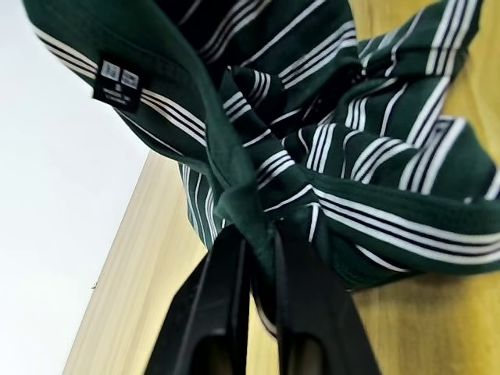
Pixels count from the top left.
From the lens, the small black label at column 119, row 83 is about 3.8 in away.
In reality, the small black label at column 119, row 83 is 0.8 in wide.
